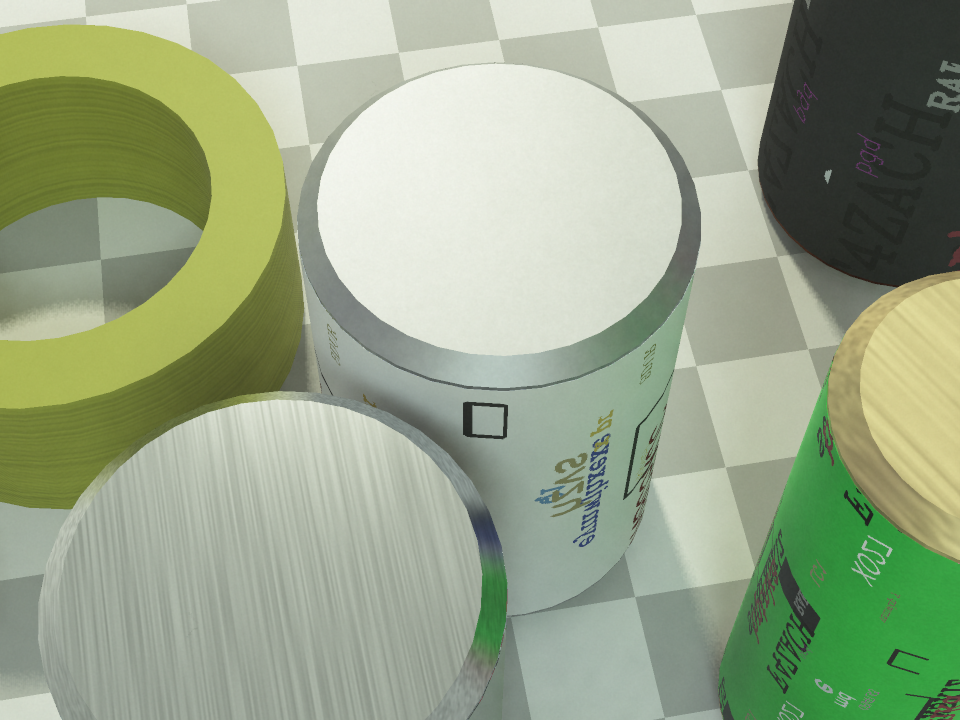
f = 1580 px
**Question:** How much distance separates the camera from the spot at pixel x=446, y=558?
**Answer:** The spot at pixel x=446, y=558 appears at a camera distance of 25 centimetres.

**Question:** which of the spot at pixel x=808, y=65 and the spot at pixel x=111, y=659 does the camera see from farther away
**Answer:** Looking at the spot at pixel x=808, y=65 and the spot at pixel x=111, y=659, the one further back is the spot at pixel x=808, y=65.

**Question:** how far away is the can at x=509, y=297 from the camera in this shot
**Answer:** The can at x=509, y=297 appears at a camera distance of 27 centimetres.

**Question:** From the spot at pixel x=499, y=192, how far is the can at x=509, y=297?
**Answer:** Between the spot at pixel x=499, y=192 and the can at x=509, y=297, the distance is 2 centimetres.

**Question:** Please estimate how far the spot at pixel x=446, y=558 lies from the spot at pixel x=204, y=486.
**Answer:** From the spot at pixel x=446, y=558 to the spot at pixel x=204, y=486 it is 4 centimetres.

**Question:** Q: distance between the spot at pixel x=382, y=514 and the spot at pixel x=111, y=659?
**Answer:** Going straight from the spot at pixel x=382, y=514 to the spot at pixel x=111, y=659 covers 5 centimetres.

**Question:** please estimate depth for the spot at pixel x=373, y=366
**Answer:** The spot at pixel x=373, y=366 sits 28 centimetres from the camera.

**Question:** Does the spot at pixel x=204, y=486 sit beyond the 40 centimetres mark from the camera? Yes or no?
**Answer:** no

